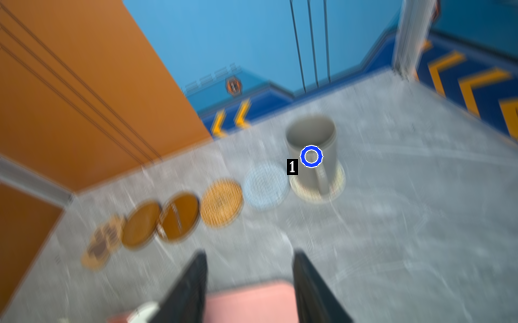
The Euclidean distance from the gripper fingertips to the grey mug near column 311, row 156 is 0.203 m.
